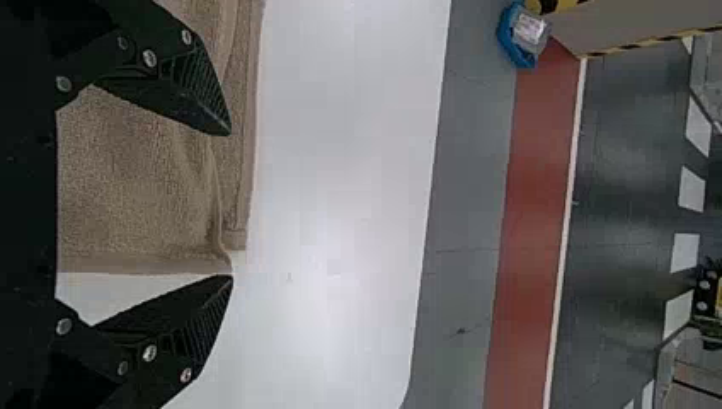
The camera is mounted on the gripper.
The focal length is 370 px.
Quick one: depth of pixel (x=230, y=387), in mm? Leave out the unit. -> 274
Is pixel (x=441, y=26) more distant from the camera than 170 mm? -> yes
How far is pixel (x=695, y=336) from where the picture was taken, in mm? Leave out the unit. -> 6299
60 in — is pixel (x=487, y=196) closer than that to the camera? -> no
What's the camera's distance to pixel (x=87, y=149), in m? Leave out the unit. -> 0.20
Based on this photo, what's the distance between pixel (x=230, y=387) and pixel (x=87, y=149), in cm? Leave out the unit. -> 19
